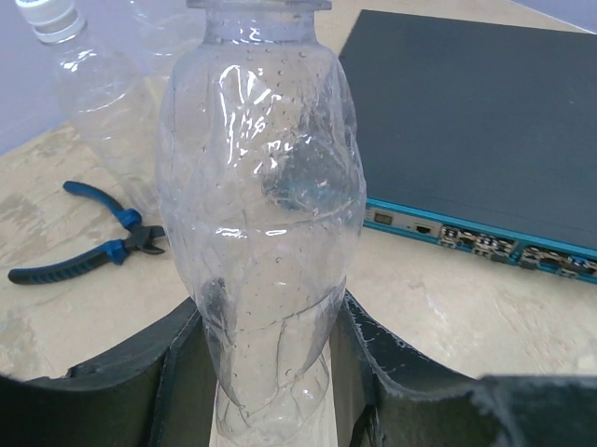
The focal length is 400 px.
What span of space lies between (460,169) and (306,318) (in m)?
0.298

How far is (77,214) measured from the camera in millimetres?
423

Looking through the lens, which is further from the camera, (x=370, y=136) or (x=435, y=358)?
(x=370, y=136)

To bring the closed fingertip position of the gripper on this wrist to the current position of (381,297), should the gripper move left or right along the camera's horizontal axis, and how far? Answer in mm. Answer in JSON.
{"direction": "right", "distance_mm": 78}

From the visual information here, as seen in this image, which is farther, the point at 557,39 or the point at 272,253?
the point at 557,39

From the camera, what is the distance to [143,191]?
0.368 m

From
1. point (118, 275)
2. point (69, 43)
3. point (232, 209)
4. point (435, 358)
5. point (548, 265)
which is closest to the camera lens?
point (232, 209)

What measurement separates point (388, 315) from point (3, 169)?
469 mm

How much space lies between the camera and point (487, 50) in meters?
0.441

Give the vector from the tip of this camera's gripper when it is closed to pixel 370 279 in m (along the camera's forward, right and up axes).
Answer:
(0.204, 0.071, -0.024)

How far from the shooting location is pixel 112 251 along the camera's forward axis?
36.8 centimetres

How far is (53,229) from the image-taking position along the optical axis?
414mm

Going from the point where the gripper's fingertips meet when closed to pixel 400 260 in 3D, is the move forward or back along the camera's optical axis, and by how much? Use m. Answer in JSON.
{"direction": "forward", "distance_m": 0.211}

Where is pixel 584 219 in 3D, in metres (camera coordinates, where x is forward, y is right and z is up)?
(0.317, 0.227, 0.003)

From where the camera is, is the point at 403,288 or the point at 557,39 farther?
the point at 557,39

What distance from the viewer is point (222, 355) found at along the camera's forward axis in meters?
0.108

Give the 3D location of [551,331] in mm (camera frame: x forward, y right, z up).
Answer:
(313, 199, -85)

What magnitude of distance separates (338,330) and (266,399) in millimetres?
29

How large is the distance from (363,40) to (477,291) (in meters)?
0.313

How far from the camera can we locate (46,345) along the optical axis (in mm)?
345

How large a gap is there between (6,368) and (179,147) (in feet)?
1.160

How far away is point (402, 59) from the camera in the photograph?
446 mm

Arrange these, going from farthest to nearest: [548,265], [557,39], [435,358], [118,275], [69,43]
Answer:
1. [557,39]
2. [118,275]
3. [548,265]
4. [435,358]
5. [69,43]

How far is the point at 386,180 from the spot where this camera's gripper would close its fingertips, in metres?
0.234

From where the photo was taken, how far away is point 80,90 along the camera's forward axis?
27.9cm

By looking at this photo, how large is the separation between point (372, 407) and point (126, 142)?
31.1cm

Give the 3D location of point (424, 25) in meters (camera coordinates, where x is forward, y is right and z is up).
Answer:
(0.476, 0.150, 0.235)
